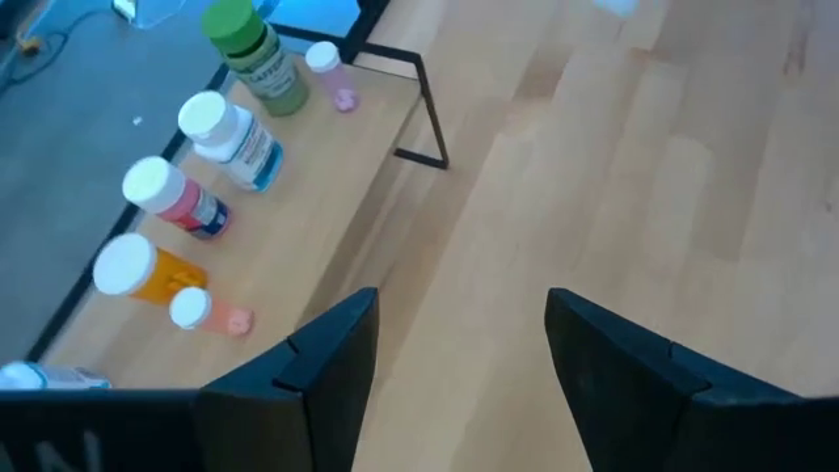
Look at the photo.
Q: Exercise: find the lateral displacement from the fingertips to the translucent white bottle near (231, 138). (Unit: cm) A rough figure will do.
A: 16 cm to the left
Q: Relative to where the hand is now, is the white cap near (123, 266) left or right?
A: left
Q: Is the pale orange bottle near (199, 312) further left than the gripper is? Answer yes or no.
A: yes
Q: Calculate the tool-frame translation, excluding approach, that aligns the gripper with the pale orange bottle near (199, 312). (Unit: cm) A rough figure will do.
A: 16 cm to the left / 8 cm down
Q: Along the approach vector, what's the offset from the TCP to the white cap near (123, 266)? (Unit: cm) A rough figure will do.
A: 17 cm
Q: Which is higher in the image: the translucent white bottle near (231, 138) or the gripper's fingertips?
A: the translucent white bottle near (231, 138)
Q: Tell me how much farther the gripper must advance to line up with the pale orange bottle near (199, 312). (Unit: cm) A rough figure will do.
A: 15 cm
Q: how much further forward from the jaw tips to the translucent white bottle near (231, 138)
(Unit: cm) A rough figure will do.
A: 24 cm
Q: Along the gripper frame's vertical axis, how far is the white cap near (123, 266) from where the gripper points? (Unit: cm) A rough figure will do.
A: 6 cm down
